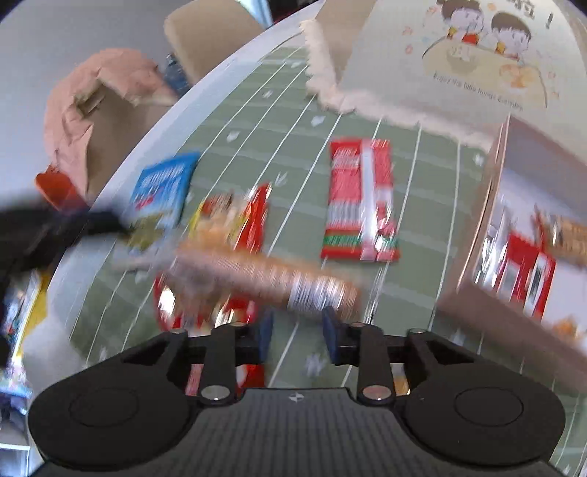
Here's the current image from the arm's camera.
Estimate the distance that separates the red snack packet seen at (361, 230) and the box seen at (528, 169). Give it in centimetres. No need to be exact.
21 centimetres
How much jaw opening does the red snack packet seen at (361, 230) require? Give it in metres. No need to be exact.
0.06 metres
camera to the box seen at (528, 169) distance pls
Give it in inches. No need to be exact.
8 inches
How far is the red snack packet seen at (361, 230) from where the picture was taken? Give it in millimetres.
224 millimetres
